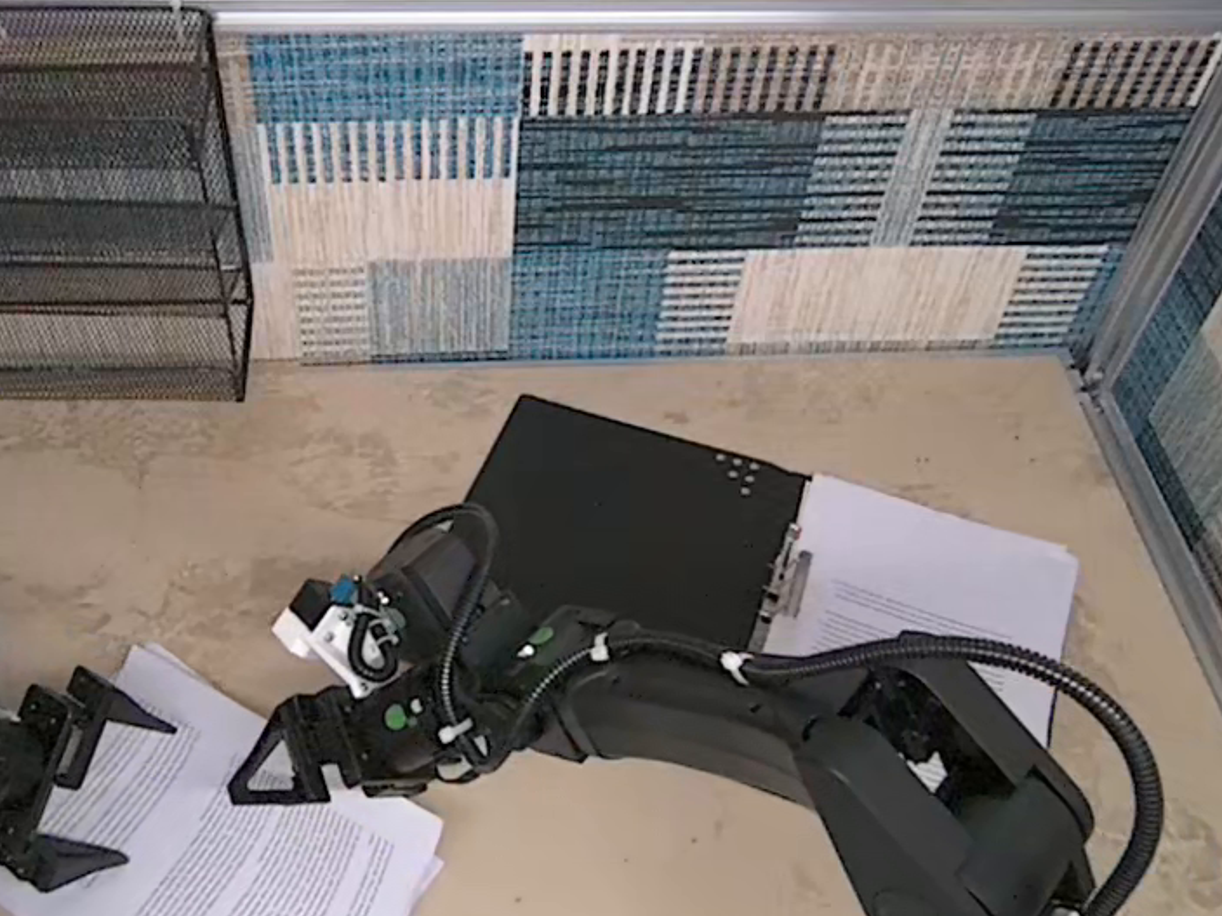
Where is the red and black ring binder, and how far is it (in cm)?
(664, 534), 111.4 cm
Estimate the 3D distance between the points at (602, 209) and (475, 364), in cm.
19.7
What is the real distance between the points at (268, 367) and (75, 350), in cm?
18.1
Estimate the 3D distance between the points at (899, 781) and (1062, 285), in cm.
83.8
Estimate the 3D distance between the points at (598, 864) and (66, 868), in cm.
36.4
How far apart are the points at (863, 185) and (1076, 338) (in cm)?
29.9
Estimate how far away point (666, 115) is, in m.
1.079
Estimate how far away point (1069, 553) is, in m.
1.089
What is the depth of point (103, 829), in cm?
95.1
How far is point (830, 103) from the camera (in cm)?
107.4
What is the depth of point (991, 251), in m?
1.189
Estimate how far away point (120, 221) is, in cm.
114.8
